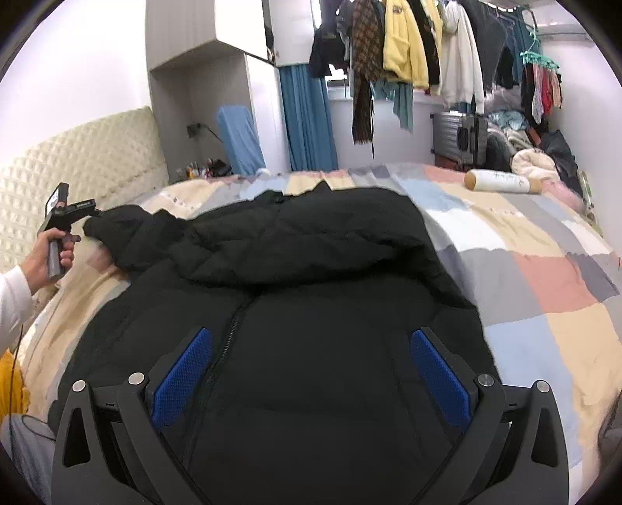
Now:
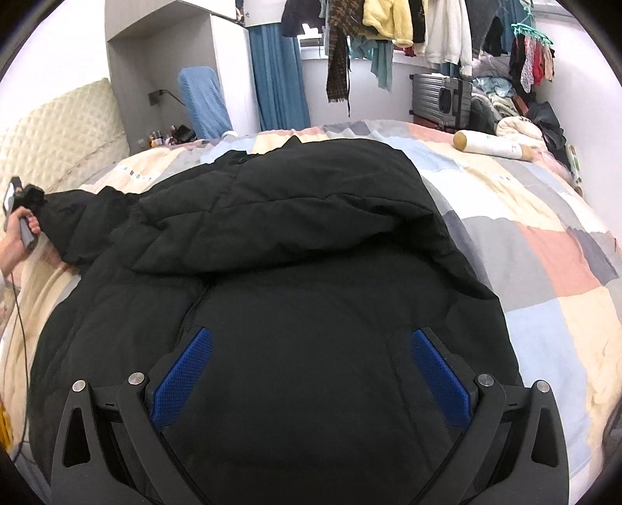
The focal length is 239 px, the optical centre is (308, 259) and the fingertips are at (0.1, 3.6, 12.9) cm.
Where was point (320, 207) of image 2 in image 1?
[341, 239]
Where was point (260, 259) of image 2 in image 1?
[296, 275]
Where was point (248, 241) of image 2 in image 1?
[289, 262]
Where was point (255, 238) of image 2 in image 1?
[293, 259]
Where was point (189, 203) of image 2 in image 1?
[240, 231]
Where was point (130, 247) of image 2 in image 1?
[188, 260]
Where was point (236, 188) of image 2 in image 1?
[279, 223]
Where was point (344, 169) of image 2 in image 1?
[360, 212]
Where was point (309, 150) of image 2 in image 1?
[336, 196]
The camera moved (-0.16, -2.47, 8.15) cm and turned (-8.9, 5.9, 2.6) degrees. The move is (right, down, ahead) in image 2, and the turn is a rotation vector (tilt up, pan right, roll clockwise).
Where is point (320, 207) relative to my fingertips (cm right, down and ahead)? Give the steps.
Same point in image 1: (341, 239)
Lens distortion: small
With the camera's turn undone = (341, 239) rotated by (8.9, -5.9, -2.6) degrees = (315, 200)
Disparity in y = 200 − 207 = -7 px, too small to triangulate
Estimated depth ≈ 21.3 cm
Right of the camera = (x − centre x) × depth / focal length = (320 − 308) × 21.3 / 239 = 1.1 cm
Down from the camera = (y − centre y) × depth / focal length = (207 − 259) × 21.3 / 239 = -4.6 cm
From the fingertips = (right, down, depth) − fingertips = (1.1, -4.6, 21.3) − (0.1, 3.6, 12.9) = (1.0, -8.2, 8.4) cm
If I closed now, would that point be between the fingertips? no
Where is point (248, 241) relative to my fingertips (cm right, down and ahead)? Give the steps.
Same point in image 1: (289, 262)
Lens distortion: too large to triangulate
Estimated depth ≈ 22.3 cm
Right of the camera = (x − centre x) × depth / focal length = (248 − 308) × 22.3 / 239 = -5.6 cm
Down from the camera = (y − centre y) × depth / focal length = (241 − 259) × 22.3 / 239 = -1.7 cm
From the fingertips = (right, down, depth) − fingertips = (-5.6, -1.7, 22.3) − (0.1, 3.6, 12.9) = (-5.7, -5.3, 9.4) cm
If I closed now, would that point be between the fingertips? no
